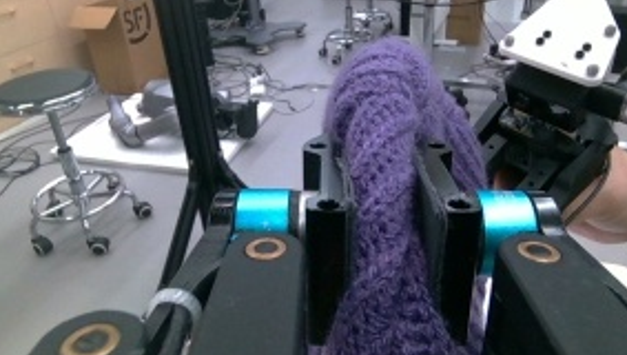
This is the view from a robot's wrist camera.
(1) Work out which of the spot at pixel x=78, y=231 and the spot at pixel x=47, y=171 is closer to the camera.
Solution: spot at pixel x=78, y=231
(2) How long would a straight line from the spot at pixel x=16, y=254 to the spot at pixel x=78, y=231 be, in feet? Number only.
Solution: 0.7
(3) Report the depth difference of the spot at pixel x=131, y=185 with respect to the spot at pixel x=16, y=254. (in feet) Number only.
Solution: 1.1
